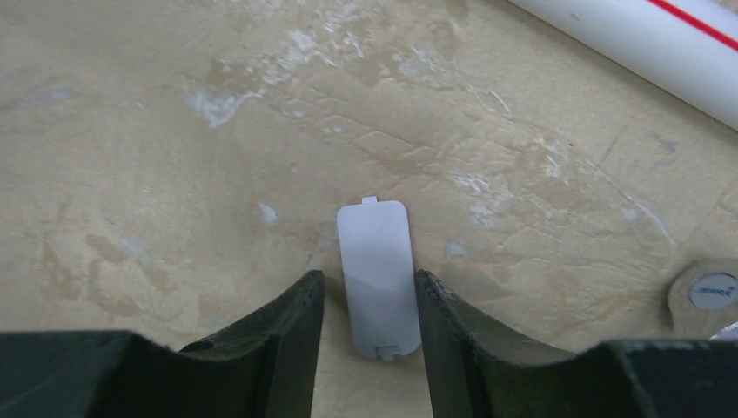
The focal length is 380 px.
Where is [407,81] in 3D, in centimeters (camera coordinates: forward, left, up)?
(14.0, -1.2, 4.9)

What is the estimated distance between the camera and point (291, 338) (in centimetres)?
8.5

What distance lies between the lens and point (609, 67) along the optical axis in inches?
5.27

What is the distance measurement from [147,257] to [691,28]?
207 millimetres

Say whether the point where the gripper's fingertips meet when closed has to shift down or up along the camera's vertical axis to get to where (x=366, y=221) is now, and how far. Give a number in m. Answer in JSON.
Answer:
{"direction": "up", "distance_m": 0.023}

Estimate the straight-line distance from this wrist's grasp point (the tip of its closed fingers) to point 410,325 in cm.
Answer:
2.5

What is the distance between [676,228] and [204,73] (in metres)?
0.19

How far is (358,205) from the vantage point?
14.7 cm

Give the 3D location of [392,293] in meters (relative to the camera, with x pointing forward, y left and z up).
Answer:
(0.151, -0.006, -0.032)

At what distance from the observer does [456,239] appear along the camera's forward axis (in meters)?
0.15

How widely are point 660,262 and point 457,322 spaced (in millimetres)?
106

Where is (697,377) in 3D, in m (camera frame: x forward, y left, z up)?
(0.032, -0.027, -0.014)

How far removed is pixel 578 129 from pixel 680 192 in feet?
0.15

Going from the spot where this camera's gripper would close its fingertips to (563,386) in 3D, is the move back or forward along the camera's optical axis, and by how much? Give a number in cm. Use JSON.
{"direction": "back", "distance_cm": 10.9}

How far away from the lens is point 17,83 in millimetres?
150

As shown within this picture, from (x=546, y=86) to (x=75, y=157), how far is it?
0.19 metres

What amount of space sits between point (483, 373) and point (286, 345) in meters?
0.04

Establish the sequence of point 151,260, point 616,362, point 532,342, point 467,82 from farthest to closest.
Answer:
point 151,260
point 467,82
point 532,342
point 616,362

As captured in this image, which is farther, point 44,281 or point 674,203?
point 44,281

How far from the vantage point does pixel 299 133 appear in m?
0.15

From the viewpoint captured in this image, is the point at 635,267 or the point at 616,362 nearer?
the point at 616,362

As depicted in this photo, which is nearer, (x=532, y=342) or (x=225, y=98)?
(x=532, y=342)

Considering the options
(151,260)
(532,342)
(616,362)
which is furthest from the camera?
(151,260)

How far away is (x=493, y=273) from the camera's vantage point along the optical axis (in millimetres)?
150

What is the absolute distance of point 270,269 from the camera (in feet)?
0.51

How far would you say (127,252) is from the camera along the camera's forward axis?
0.16 m

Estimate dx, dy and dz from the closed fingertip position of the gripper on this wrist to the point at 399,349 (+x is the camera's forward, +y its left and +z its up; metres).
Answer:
(0.006, -0.011, -0.029)
